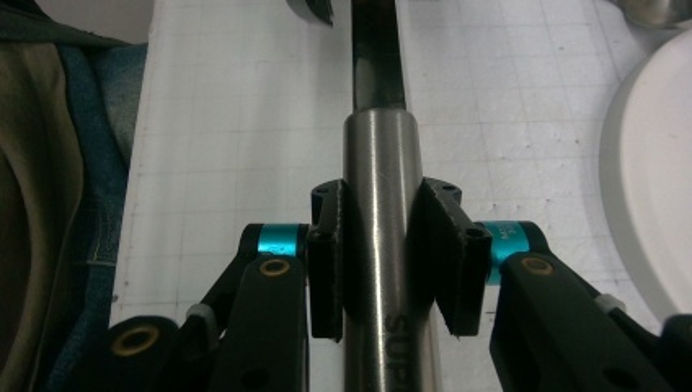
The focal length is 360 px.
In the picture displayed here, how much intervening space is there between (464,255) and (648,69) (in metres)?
0.179

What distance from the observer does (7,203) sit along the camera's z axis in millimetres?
175

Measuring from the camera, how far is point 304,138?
0.173 metres

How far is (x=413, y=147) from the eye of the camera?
0.094 meters

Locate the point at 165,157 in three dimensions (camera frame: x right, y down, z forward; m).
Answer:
(-0.086, -0.018, 0.169)

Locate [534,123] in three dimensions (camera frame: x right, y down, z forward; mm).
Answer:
(94, -36, 176)

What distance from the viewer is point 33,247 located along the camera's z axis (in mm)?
181

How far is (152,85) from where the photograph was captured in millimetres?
180

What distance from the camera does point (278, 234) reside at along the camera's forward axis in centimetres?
7.7

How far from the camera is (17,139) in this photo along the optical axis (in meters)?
0.192

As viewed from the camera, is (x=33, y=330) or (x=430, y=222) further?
(x=33, y=330)

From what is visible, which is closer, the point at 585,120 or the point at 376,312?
the point at 376,312

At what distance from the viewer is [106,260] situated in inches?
8.09

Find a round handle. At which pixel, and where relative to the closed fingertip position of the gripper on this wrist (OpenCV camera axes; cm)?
[382,154], offset (0.0, -1.7, -2.1)

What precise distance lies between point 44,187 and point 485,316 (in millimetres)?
233

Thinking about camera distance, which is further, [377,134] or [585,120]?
[585,120]

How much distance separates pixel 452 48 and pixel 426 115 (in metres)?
0.044

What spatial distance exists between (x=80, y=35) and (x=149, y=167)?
7.59 inches
